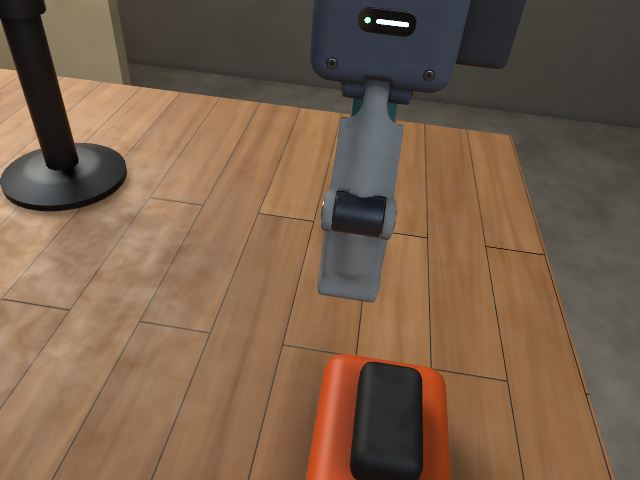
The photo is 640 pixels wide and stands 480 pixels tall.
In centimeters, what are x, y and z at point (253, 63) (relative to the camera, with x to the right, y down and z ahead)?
(-39.2, -104.1, 303.3)

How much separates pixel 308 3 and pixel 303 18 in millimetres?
84

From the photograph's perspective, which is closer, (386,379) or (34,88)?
(386,379)

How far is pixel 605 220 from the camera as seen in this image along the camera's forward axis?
221.4 cm

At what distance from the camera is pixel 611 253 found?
204.1 cm

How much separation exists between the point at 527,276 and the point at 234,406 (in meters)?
0.408

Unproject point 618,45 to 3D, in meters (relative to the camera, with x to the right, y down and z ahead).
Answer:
(1.561, -1.017, 2.688)

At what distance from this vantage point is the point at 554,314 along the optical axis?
0.618 metres

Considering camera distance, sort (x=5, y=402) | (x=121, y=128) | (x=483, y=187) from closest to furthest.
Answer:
(x=5, y=402)
(x=483, y=187)
(x=121, y=128)

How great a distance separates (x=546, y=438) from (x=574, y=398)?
0.064 m

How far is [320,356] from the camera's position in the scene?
546 millimetres

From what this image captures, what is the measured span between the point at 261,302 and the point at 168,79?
273.1cm

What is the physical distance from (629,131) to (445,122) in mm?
1063

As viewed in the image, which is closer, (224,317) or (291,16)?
(224,317)

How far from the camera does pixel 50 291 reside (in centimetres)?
58.9

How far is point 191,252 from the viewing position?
2.153 feet

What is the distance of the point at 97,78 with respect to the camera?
243.0 cm

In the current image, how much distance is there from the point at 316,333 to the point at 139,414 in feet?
0.645

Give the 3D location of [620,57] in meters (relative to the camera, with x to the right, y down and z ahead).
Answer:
(1.592, -0.967, 2.723)

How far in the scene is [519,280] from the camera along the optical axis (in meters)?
0.660

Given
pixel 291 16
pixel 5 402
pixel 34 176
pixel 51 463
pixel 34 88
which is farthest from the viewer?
pixel 291 16

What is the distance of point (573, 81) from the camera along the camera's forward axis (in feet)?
9.302

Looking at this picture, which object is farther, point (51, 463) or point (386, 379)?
point (51, 463)
